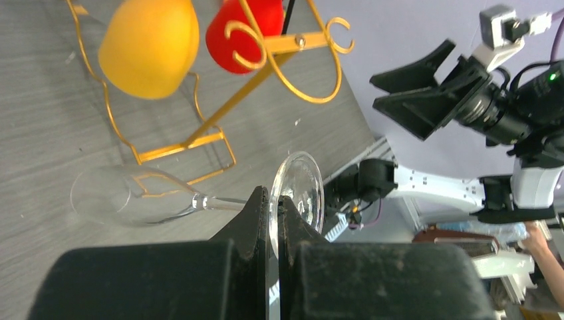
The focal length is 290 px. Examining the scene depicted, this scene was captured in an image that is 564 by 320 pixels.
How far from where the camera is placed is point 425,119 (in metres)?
0.363

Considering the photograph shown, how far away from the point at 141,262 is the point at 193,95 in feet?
1.788

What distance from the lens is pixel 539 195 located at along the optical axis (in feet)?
1.679

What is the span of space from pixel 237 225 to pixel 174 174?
1.377ft

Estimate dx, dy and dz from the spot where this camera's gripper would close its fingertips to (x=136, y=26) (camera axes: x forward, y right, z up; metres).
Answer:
(0.090, -0.120, 0.131)

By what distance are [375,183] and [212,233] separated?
340mm

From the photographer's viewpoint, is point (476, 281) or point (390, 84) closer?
point (476, 281)

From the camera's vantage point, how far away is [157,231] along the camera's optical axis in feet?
1.441

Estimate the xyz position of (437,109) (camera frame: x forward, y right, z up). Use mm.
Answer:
(354, 193, 64)

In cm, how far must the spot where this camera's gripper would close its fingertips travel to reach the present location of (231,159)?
41.6

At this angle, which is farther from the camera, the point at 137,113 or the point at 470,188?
the point at 470,188

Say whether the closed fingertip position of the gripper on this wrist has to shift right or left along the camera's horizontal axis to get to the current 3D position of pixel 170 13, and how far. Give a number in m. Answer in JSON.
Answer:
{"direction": "left", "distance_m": 0.089}

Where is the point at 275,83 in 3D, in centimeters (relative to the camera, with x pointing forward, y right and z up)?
(68.3, -1.7, 18.4)

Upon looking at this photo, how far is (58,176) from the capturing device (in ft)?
1.249

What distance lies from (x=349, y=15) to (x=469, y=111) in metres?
0.589

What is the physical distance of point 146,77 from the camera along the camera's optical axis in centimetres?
27.3

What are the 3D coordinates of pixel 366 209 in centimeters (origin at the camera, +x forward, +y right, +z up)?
(74.9, 21.9, -12.6)

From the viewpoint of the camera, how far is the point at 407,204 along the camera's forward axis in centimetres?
90.8

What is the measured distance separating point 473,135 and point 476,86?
52.5 cm

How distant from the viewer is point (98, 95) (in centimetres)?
43.6

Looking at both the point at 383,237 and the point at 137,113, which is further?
the point at 383,237

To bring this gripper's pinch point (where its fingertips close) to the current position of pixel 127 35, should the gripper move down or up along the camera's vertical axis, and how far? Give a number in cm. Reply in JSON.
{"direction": "up", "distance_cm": 12.6}

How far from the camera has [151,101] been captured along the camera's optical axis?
0.486m

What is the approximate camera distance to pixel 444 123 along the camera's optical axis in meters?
0.362

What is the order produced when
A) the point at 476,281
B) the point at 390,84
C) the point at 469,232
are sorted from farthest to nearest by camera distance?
1. the point at 469,232
2. the point at 390,84
3. the point at 476,281

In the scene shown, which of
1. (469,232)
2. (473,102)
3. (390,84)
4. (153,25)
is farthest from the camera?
(469,232)

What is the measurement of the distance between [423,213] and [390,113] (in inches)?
26.86
